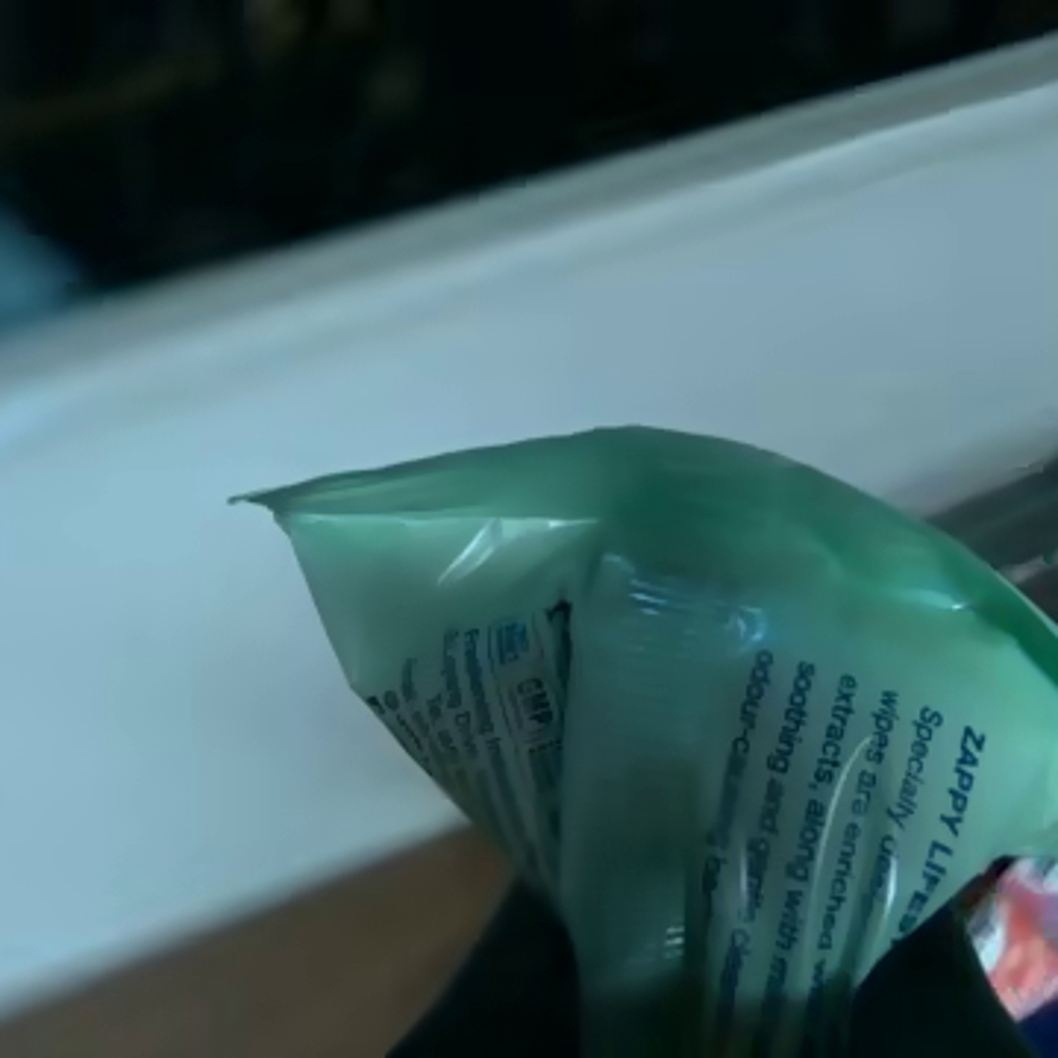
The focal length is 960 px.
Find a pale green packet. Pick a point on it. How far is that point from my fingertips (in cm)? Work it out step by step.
Where the fingertips would meet: pixel (663, 869), depth ≈ 9.5 cm
Pale green packet: pixel (715, 680), depth ≈ 7.5 cm
Forward = object depth − fingertip depth = 7.5 − 9.5 = -2.0 cm
Right of the fingertips ≈ 0.4 cm
Down from the fingertips ≈ -2.2 cm
Straight-line distance = √(forward² + right² + down²) = √((-2.0)² + 0.4² + (-2.2)²) = 3.0 cm
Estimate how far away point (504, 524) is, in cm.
8.3
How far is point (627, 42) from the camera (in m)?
0.49
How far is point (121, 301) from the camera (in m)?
0.42
